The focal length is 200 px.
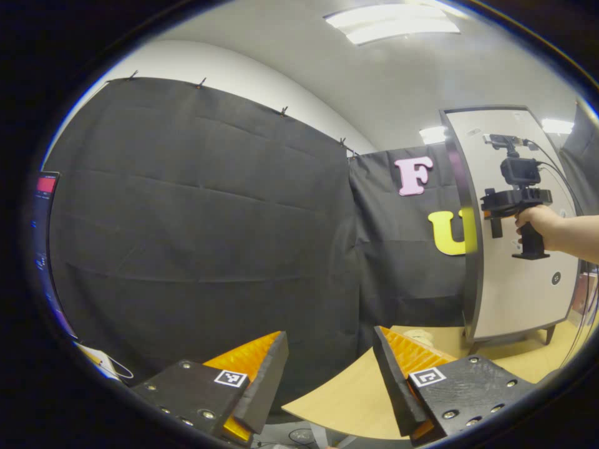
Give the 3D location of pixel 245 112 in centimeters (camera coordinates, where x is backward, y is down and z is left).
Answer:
(-90.3, -68.7, 31.4)

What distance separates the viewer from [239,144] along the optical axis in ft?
2.824

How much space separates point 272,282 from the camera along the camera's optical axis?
2.813 ft

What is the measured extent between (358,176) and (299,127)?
60.6 centimetres

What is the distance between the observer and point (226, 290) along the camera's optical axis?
70.5 centimetres

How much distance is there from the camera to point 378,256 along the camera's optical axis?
1.153 metres

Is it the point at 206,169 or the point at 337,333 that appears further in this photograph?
the point at 337,333

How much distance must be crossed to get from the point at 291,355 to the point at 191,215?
2.815 feet

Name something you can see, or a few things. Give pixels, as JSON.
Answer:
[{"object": "wooden table", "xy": [350, 399]}]

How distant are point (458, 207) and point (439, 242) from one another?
311 mm

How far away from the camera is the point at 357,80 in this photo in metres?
1.729

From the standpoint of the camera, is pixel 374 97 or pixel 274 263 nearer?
pixel 274 263

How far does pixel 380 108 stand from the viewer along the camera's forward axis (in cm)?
217.1

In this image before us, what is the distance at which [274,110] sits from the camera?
105.8cm

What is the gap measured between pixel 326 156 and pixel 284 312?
1150 millimetres

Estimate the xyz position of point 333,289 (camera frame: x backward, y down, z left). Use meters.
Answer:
(-1.077, 0.422, -0.188)

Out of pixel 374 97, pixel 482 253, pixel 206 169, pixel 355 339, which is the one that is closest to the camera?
pixel 482 253

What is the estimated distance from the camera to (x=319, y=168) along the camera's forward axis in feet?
4.107
